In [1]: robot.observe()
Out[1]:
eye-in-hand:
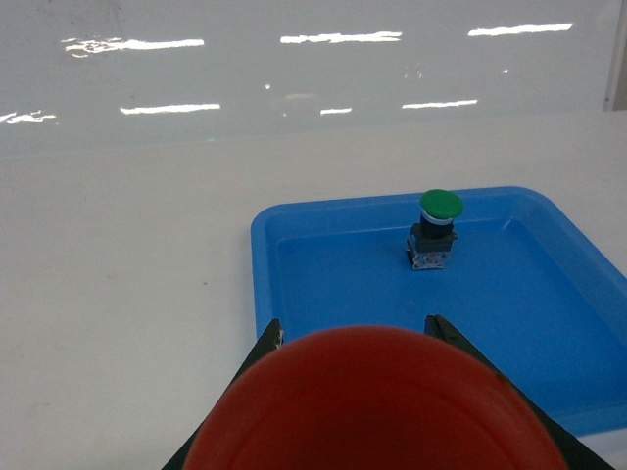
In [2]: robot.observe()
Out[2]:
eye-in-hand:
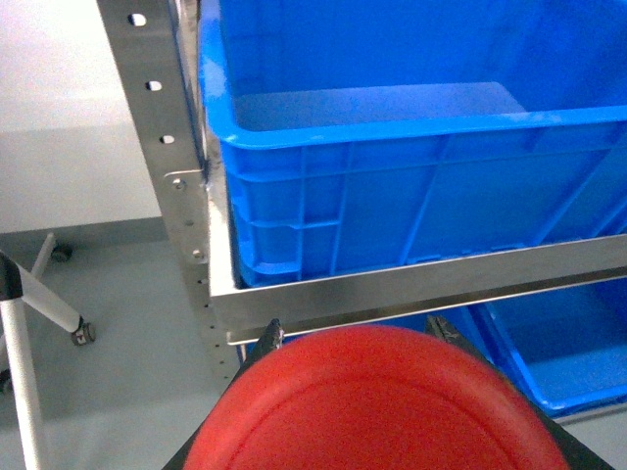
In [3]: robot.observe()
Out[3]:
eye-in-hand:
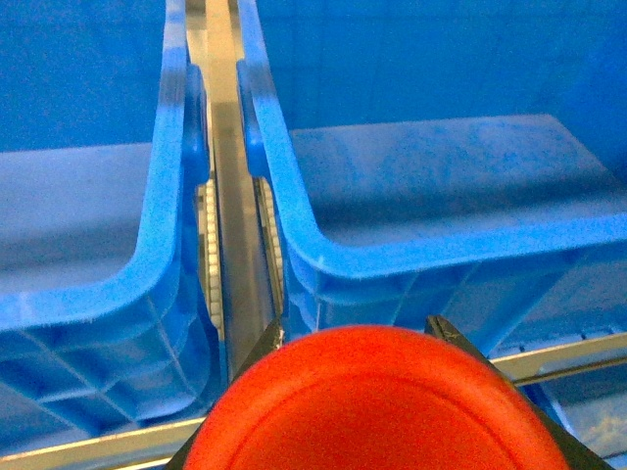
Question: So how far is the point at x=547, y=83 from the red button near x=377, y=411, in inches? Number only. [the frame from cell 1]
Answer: 30.5

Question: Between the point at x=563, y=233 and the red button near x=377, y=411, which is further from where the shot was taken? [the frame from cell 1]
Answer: point at x=563, y=233

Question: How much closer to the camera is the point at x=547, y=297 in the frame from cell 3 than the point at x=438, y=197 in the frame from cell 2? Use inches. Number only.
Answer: 2.4

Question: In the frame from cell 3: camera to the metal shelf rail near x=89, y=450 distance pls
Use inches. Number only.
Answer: 9.7

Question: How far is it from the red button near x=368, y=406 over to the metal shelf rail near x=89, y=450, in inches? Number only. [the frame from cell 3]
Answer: 10.1

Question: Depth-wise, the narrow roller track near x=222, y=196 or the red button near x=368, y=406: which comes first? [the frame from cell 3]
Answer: red button

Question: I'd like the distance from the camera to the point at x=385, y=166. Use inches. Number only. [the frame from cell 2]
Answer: 9.9

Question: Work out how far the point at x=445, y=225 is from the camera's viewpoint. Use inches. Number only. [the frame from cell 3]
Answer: 15.8

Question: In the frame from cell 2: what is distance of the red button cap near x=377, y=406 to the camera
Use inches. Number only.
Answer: 2.7

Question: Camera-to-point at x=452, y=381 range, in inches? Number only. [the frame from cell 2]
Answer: 3.1

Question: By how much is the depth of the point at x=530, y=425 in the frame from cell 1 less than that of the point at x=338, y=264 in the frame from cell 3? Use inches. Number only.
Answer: 3.4

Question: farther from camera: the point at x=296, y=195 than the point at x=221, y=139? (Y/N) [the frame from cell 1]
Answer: N

